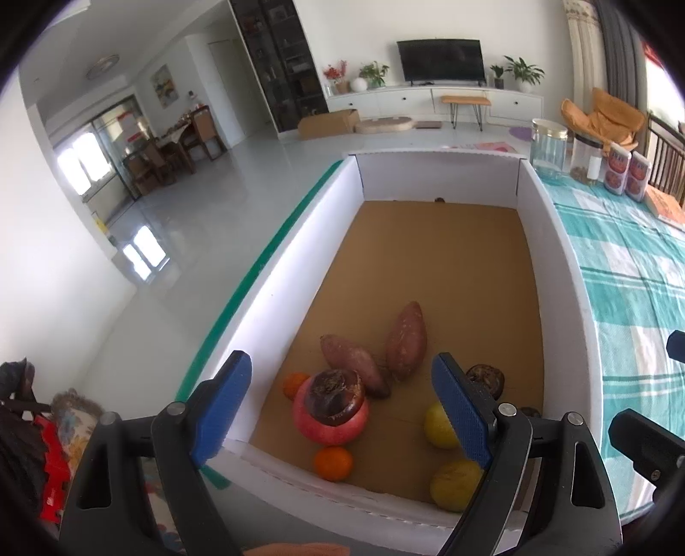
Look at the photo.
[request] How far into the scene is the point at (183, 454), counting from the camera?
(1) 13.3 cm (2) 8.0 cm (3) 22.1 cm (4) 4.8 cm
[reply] (4) 4.8 cm
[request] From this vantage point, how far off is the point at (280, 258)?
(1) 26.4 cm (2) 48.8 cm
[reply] (1) 26.4 cm
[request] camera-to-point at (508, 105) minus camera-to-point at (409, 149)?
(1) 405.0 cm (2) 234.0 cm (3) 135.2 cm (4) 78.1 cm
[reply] (3) 135.2 cm
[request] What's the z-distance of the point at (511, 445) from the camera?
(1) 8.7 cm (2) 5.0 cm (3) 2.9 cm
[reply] (2) 5.0 cm
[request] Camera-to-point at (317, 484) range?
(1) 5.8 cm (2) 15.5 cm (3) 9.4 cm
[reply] (2) 15.5 cm
